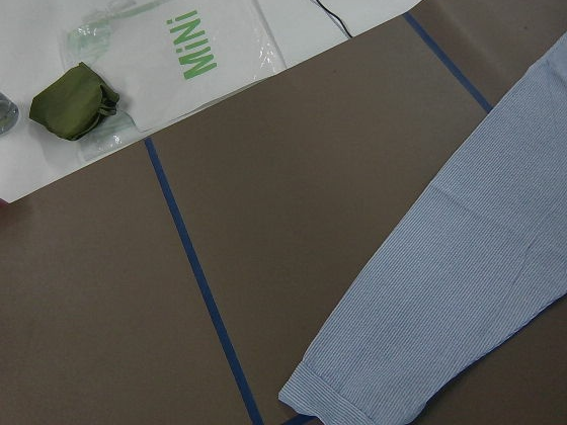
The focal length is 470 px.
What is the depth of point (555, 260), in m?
0.495
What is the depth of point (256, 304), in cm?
51.3
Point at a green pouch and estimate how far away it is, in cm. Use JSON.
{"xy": [71, 106], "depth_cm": 75.0}
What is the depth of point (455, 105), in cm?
59.6
